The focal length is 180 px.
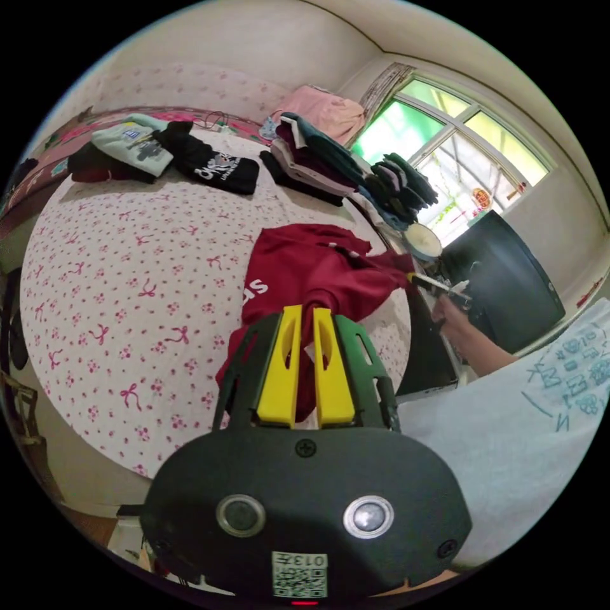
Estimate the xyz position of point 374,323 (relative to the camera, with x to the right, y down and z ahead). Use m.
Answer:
(0.189, 0.038, 0.484)

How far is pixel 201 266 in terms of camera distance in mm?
272

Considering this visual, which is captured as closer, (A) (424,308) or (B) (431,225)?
(A) (424,308)

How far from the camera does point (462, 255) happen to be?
3.243 ft

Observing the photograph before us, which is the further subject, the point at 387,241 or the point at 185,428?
the point at 387,241

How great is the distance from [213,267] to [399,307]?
0.629 m

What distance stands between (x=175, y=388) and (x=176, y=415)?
3.6 cm

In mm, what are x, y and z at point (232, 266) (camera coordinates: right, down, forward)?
(-140, -81, 308)

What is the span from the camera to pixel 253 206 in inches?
17.05

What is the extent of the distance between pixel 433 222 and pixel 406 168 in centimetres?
414.0

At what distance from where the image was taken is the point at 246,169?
1.542 ft

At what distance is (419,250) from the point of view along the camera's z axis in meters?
1.095

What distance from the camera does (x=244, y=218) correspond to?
1.271 feet

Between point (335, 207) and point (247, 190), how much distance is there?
18.69 inches

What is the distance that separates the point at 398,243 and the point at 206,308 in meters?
1.158

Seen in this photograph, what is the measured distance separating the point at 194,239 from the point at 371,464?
38.6 centimetres

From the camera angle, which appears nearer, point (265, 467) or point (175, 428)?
point (265, 467)

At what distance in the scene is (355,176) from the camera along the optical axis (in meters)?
0.635

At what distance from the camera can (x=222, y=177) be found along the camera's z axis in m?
0.384

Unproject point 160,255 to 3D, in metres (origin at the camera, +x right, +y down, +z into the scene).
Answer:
(-0.252, -0.093, 0.236)

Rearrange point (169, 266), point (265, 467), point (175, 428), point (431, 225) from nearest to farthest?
point (265, 467) → point (175, 428) → point (169, 266) → point (431, 225)

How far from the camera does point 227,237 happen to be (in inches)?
13.02

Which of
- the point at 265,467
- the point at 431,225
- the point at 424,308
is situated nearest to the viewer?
the point at 265,467
